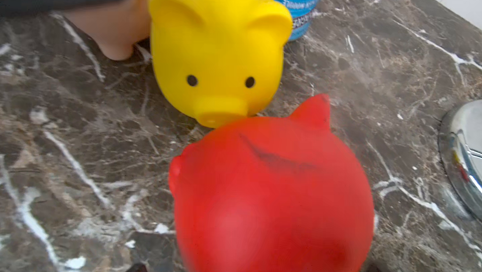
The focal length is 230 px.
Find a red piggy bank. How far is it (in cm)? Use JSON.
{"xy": [270, 189], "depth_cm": 9.8}
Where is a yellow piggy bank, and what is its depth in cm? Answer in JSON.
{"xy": [221, 28], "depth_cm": 13.0}
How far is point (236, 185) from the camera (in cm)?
9.8
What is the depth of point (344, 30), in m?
0.294
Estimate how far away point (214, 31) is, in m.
0.130
